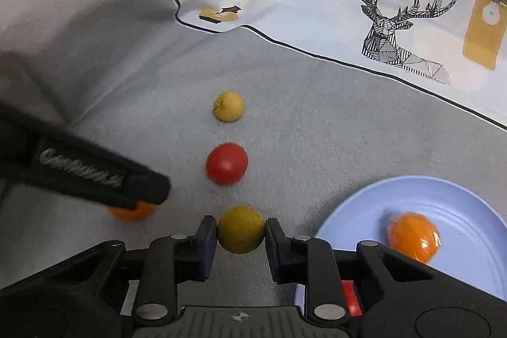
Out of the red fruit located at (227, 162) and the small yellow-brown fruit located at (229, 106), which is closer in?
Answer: The closer one is the red fruit.
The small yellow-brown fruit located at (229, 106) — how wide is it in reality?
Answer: About 0.029 m.
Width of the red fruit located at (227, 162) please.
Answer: That'd be about 0.030 m.
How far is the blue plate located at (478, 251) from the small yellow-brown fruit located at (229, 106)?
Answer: Looks like 0.250 m.
